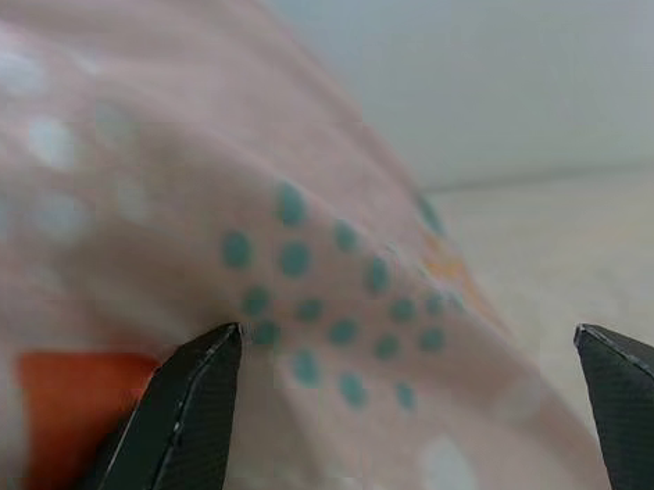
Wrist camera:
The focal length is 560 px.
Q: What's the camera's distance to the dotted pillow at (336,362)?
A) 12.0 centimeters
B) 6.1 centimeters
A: A
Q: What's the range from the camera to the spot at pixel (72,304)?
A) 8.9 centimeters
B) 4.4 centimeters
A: A
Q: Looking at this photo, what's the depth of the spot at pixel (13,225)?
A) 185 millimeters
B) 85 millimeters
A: B
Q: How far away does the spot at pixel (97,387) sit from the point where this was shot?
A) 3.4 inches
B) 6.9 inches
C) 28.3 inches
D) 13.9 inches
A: A
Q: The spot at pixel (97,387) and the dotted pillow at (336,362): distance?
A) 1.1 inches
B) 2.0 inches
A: B
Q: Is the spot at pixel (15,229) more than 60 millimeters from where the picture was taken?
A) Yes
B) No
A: A
